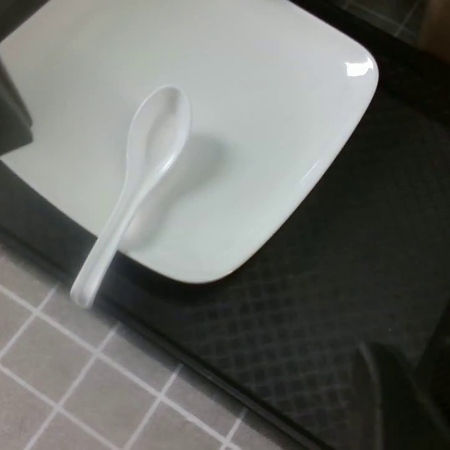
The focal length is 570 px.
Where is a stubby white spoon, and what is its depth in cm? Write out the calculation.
Pixel: (161, 120)
Edges: (81, 306), (178, 88)
Size in the image = √((178 − 81)² + (306 − 88)²) = 239 px
True size ≈ 16.1 cm
Depth = focal length × true size ÷ size in the image = 570 × 16.1 ÷ 239 = 38.4 cm
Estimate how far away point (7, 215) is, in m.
0.38
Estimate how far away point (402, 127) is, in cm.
42.8
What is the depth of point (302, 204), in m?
0.40
